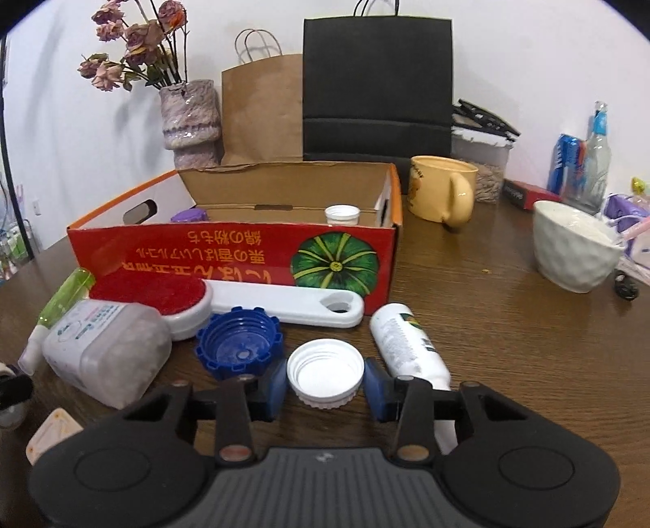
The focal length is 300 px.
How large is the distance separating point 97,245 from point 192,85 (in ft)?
1.451

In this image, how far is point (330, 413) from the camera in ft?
0.477

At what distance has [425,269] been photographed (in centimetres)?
27.1

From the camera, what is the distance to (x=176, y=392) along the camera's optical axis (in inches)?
3.18

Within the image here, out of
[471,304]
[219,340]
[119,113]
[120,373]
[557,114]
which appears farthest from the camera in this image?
[119,113]

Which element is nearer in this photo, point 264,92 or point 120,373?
point 120,373

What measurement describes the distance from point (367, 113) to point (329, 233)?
35.6cm

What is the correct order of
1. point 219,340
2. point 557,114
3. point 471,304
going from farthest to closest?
point 557,114 → point 471,304 → point 219,340

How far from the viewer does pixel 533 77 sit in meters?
0.367

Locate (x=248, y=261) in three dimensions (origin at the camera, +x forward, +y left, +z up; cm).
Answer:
(20.6, 5.5, 2.2)

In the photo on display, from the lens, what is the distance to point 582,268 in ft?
0.689

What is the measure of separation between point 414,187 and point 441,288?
0.188m

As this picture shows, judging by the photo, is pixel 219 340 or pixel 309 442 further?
pixel 219 340

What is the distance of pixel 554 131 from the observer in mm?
413

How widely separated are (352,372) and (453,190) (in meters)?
0.271

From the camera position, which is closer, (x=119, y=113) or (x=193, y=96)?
(x=193, y=96)

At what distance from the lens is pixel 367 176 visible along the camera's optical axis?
36.8 centimetres

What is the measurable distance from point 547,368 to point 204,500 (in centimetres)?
21.4

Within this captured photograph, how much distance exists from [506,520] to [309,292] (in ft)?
0.593

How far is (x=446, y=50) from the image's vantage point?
32.5 centimetres

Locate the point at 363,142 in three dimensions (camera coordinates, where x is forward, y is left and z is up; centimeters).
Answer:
(45.3, -6.0, 24.8)

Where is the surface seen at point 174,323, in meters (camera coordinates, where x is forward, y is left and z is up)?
(0.182, 0.101, -0.020)

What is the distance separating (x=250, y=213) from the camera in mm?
406
